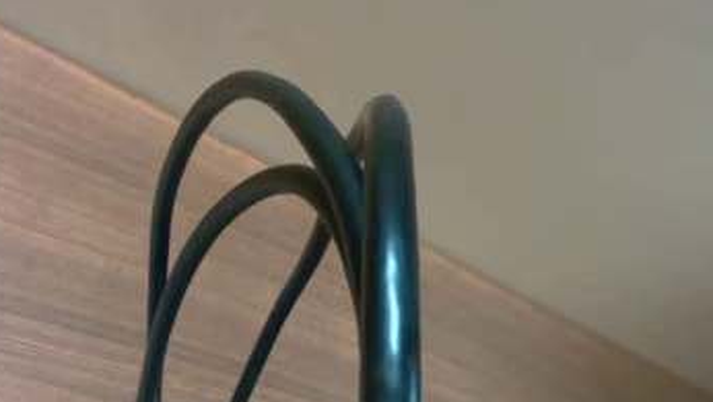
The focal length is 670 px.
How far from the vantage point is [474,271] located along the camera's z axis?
0.773 metres

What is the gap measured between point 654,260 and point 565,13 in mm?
353

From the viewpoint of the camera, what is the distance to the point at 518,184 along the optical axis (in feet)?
2.223

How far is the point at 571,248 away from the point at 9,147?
0.559m

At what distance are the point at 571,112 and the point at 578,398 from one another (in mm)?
347

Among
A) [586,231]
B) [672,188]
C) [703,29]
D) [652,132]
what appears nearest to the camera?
[703,29]

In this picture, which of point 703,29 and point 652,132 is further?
point 652,132

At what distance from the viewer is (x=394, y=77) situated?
596mm

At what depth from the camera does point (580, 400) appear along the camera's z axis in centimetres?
75.2

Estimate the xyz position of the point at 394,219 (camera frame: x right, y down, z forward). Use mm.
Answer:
(4, 2, 76)

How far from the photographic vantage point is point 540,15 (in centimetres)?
54.4

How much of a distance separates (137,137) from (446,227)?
13.00 inches

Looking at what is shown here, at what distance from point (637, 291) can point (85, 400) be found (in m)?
0.632

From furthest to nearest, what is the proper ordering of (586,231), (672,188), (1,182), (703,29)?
(586,231)
(672,188)
(703,29)
(1,182)

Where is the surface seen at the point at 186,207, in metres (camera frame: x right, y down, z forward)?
(-0.142, 0.006, 0.575)

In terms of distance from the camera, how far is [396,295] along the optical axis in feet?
0.238

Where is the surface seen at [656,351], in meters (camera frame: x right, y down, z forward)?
(0.413, 0.207, 0.884)

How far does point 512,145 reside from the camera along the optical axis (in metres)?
0.643

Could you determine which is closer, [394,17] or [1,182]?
[1,182]

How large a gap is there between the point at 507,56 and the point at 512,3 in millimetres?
50

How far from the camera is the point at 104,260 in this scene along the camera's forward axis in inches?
19.67

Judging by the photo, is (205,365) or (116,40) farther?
(116,40)

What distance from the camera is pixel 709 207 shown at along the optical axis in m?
0.689
